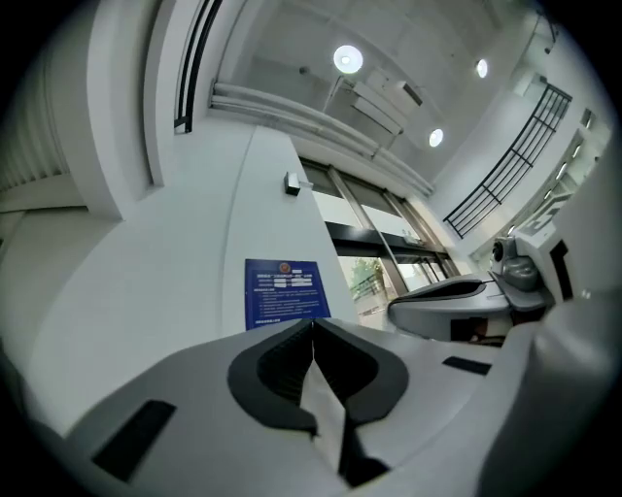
Of the surface at [251, 225] and the surface at [423, 185], the one farther from the camera is the surface at [423, 185].
From the camera's viewpoint, the closer of the surface at [240, 259] and the surface at [239, 121] is the surface at [240, 259].
The depth gap between the surface at [189, 205] and the farther surface at [398, 124] is 2.0 meters.
